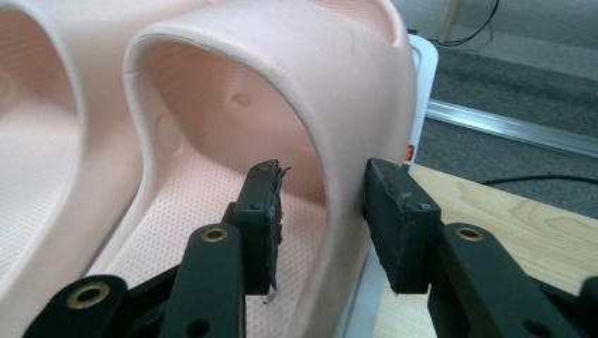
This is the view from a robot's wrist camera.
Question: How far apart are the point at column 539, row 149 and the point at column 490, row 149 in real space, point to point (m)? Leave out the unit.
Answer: 0.159

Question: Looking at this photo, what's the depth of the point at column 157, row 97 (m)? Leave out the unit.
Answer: 0.136

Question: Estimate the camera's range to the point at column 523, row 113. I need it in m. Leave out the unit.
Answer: 1.123

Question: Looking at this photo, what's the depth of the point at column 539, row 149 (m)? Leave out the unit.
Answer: 1.042

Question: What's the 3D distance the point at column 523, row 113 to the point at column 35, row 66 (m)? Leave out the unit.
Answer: 1.374

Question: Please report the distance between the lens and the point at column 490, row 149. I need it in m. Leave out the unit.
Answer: 1.063

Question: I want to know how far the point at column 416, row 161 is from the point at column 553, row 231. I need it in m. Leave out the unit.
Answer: 0.817

